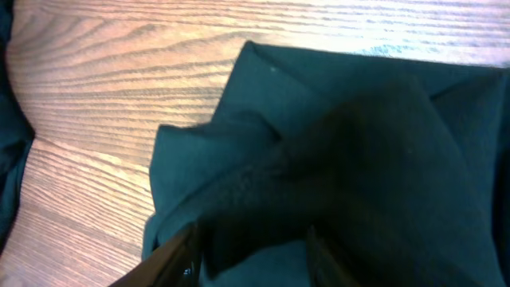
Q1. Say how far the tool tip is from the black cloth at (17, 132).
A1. roughly 0.286 meters

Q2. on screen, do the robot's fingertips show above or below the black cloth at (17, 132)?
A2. below

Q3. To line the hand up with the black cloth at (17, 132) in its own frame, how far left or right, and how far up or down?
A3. left by 0.235 meters, then down by 0.026 meters

